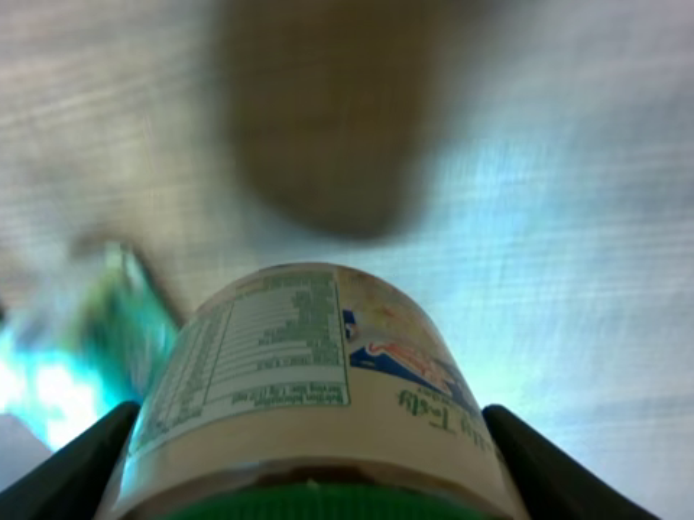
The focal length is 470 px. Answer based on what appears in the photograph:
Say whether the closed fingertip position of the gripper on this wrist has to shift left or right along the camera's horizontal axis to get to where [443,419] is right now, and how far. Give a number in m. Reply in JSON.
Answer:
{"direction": "right", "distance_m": 0.019}

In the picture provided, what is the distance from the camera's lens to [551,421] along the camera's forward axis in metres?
0.193

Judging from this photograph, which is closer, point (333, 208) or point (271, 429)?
point (271, 429)

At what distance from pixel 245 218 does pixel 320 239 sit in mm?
24

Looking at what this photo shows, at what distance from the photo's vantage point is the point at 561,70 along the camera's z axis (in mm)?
104

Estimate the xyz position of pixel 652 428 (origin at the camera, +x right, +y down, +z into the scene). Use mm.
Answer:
(119, 66, 188)

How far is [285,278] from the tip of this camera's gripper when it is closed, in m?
0.032

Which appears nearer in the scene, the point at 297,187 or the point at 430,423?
the point at 430,423

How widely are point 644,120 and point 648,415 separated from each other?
0.414ft

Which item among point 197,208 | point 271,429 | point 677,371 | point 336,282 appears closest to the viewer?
point 271,429

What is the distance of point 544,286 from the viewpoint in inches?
5.75

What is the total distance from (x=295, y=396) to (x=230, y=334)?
0.021 meters

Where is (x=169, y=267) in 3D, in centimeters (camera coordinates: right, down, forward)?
(-6.1, 0.3, 15.9)

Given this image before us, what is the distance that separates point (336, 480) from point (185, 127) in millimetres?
99

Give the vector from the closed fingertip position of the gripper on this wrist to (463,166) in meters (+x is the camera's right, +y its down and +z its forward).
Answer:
(0.035, -0.058, 0.027)

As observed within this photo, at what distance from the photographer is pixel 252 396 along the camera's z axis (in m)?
0.068

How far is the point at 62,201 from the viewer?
14.4 centimetres

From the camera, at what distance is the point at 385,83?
110 millimetres

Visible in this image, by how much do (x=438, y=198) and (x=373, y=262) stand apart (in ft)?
0.099

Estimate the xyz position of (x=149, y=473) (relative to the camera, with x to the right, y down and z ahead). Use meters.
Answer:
(-0.026, 0.029, 0.061)

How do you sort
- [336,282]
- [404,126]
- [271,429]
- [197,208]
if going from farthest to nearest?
[197,208]
[404,126]
[336,282]
[271,429]

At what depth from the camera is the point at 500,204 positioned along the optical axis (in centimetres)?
12.8

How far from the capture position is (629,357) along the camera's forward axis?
16.3 cm

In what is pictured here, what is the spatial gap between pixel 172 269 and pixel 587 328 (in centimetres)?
14.0

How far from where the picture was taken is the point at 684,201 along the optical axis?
0.122 meters

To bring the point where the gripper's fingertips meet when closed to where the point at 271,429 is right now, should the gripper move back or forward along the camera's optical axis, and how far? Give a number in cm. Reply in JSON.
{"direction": "back", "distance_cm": 3.2}
